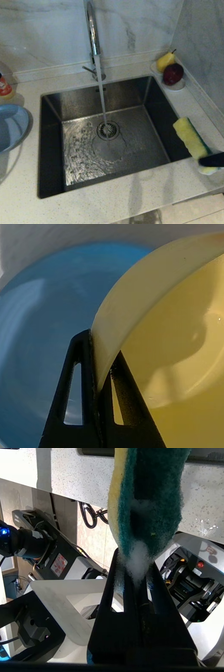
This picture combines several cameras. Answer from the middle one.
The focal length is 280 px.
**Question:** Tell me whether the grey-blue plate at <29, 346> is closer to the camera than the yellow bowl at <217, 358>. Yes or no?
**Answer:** no

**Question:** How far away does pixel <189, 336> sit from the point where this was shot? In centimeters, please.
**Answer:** 16.4 centimeters

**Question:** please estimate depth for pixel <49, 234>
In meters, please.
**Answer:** 0.211 meters

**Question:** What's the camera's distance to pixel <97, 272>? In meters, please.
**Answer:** 0.223 meters

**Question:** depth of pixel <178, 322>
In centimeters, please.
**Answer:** 15.8 centimeters

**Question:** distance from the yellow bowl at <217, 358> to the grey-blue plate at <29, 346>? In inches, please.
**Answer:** 5.4 inches

